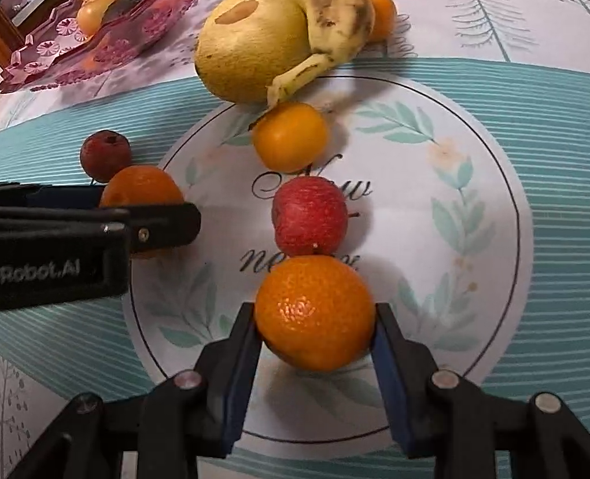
Prompt: Pixel x=45, y=268 vs pixel x=286, y=133: is the first one farther from the camera? Reply YES or NO.
Response: NO.

Prompt: What's the range from the camera to pixel x=136, y=140? Tell me briefly.
Response: Pixel x=136, y=140 has a depth from the camera of 8.6in.

Prompt: how far is pixel x=316, y=452 from pixel x=286, y=133 in real life
Tell me briefly.
Response: Measured point to point, pixel x=286, y=133 and pixel x=316, y=452 are 5.2in apart.

